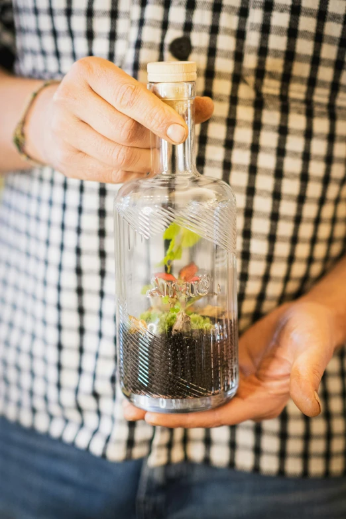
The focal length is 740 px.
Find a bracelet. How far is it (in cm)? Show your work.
Pixel: (22, 125)
Edge pixels: (21, 158), (46, 81)
Span in pixels = sqrt((46 - 21)^2 + (158 - 81)^2) = 81 px
True span ≈ 6.7 cm
Distance from the camera = focal length * true span / span in pixels = 740 * 6.7 / 81 = 61.2 cm
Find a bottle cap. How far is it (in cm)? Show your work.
Pixel: (172, 71)
Edge pixels: (148, 72), (195, 71)
Span in pixels = sqrt((195 - 148)^2 + (72 - 71)^2) = 47 px
True span ≈ 3.1 cm
Distance from the camera = focal length * true span / span in pixels = 740 * 3.1 / 47 = 48.8 cm
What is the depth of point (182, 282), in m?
0.52
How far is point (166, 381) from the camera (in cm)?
51.4
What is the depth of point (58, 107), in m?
0.51
